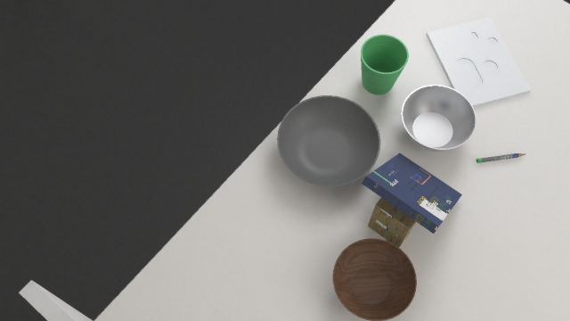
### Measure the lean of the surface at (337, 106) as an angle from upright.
39°

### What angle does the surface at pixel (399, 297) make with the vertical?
43°

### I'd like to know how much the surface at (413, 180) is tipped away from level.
44°

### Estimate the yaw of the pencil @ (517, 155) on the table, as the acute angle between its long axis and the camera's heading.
81°

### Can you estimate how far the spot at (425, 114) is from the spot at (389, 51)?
13.3 centimeters

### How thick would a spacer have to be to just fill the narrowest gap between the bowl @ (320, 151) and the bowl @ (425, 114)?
4.3 centimeters

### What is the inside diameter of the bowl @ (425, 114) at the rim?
12.6 centimeters

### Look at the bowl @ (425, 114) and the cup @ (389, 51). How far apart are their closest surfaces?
3.8 centimeters

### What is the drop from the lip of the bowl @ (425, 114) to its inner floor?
4.8 centimeters

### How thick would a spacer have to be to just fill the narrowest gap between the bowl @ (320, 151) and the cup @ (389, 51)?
5.1 centimeters

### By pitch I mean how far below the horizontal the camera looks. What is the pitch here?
64°

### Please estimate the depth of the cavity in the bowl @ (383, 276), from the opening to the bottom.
4.3 centimeters

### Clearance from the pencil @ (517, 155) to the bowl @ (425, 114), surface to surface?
4.2 centimeters

